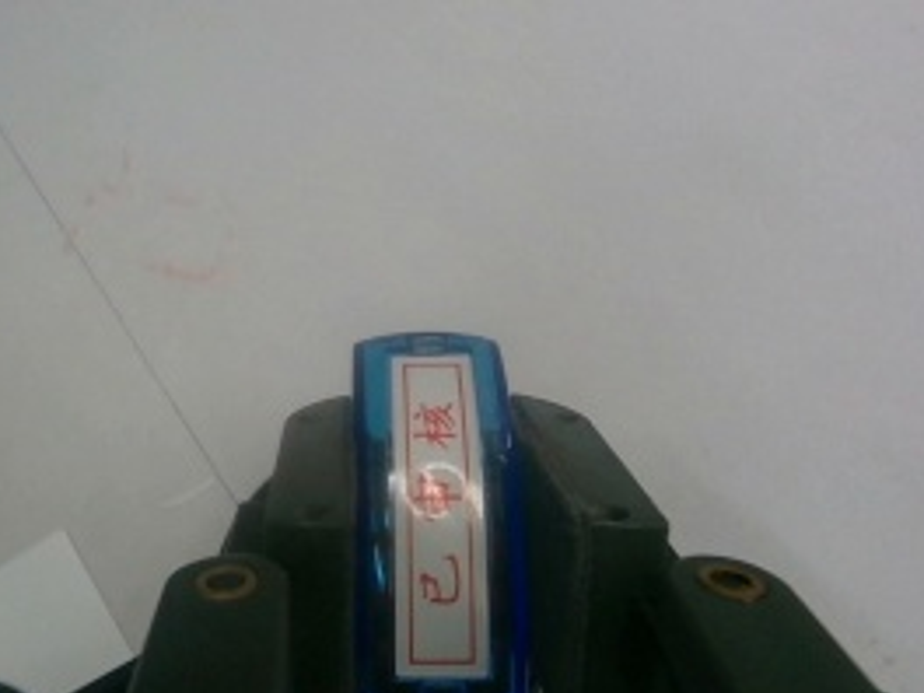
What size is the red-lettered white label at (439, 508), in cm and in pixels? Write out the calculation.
Real span: about 3.9 cm
Opposite edges: (436, 357), (443, 676)
Apparent span = sqrt((443 - 436)^2 + (676 - 357)^2) = 319 px
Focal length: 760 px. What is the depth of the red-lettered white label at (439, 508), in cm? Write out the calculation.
Distance = focal length * real span / apparent span = 760 * 3.9 / 319 = 9.3 cm
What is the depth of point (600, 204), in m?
0.195
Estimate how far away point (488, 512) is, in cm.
9.1
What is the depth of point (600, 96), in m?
0.211
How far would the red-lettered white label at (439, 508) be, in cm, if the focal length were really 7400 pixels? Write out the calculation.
Distance = focal length * real span / apparent span = 7400 * 3.9 / 319 = 90.5 cm
